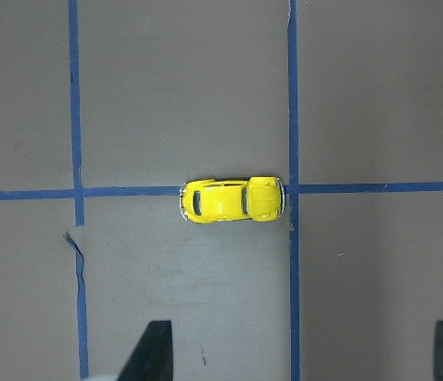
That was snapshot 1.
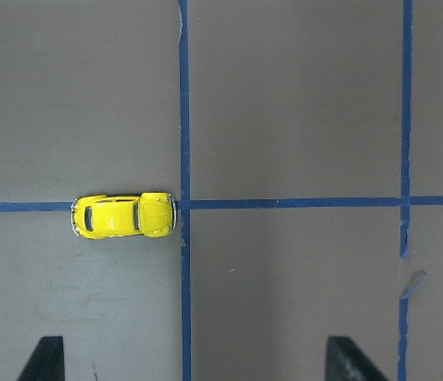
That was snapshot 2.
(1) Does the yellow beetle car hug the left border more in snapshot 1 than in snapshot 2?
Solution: no
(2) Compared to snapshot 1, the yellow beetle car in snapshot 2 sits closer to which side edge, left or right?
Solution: left
